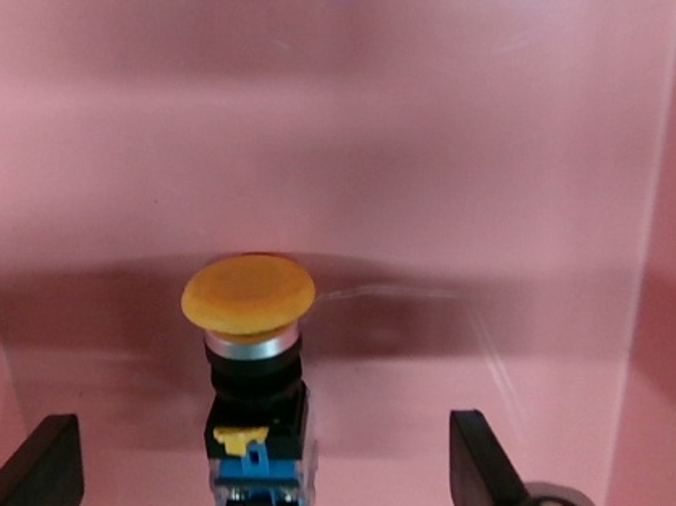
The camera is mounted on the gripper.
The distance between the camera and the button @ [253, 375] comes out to 18.0 centimeters.
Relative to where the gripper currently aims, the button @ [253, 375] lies 0.5 centimeters to the left and 0.6 centimeters up.
